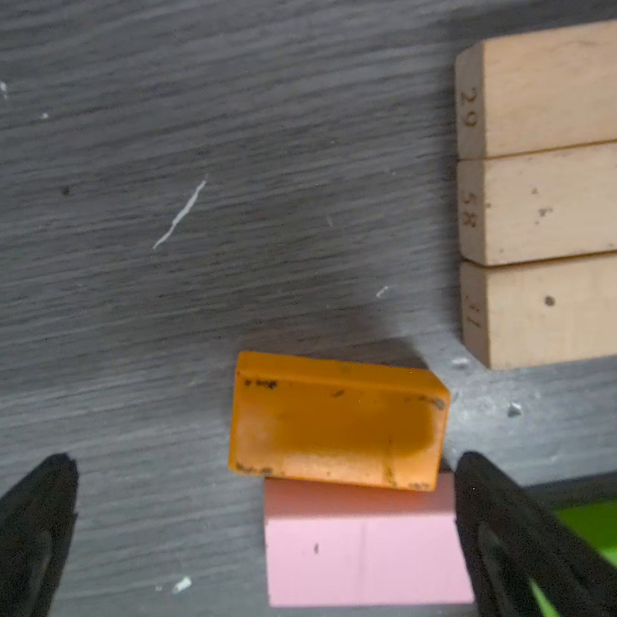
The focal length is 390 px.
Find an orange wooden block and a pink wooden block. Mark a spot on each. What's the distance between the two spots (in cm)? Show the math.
Orange wooden block: pixel (339, 420), depth ≈ 10.5 cm
Pink wooden block: pixel (359, 551), depth ≈ 11.1 cm
Offset across the image ≈ 3.8 cm
Depth offset = 11.1 - 10.5 = 0.6 cm
Distance = √(offset across the image² + depth offset²) = √(3.8² + 0.6²) = 3.8 cm
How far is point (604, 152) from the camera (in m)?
0.091
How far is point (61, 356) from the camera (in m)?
0.119
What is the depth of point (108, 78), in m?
0.105
